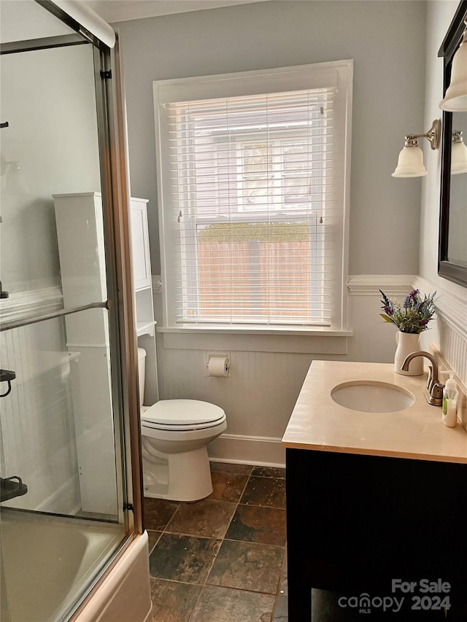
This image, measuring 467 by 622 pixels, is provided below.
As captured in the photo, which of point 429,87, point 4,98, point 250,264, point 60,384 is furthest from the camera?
point 250,264

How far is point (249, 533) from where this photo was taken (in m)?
2.25

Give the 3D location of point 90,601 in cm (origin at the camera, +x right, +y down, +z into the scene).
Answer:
(-41, 83, 139)

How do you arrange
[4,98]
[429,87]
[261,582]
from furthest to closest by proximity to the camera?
[429,87] > [261,582] > [4,98]

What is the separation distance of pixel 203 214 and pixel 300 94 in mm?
827

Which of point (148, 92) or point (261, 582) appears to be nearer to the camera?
point (261, 582)

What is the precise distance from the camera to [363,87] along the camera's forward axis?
251cm

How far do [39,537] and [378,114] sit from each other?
2408 millimetres

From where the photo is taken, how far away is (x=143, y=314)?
2.91m

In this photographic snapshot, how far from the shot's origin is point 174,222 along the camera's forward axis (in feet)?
9.39

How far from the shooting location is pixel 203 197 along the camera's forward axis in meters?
2.81

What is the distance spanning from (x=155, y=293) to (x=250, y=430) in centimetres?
100

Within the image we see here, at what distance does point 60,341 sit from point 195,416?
3.55ft

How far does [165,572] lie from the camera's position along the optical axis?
2006 mm

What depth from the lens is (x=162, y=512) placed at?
2.45m

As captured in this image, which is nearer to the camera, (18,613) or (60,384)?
(18,613)

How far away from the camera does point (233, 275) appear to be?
2.82 m

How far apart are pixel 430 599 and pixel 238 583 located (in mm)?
784

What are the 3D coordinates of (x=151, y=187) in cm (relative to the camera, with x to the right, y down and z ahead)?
(-49, -73, 289)

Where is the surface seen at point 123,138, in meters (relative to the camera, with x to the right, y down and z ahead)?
(-0.35, -0.55, 1.55)

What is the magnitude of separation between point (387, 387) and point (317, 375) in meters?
0.28

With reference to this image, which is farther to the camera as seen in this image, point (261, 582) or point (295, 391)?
point (295, 391)

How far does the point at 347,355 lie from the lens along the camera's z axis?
107 inches
